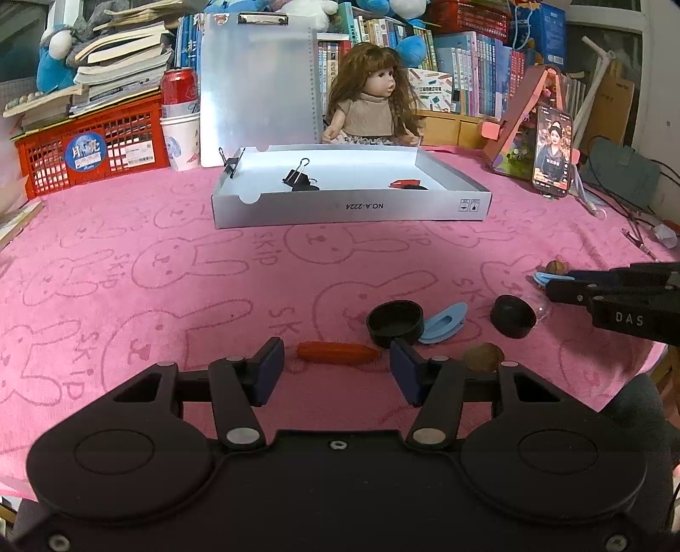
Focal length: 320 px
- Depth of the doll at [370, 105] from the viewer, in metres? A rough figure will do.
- ~0.53 m
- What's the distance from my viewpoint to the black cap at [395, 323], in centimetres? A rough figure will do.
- ~19 cm
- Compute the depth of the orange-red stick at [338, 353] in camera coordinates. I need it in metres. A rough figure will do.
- ~0.17 m
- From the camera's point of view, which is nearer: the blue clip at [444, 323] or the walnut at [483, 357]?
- the walnut
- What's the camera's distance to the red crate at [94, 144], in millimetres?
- ~448 mm
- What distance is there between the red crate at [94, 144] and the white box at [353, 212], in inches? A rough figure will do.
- ~21 in
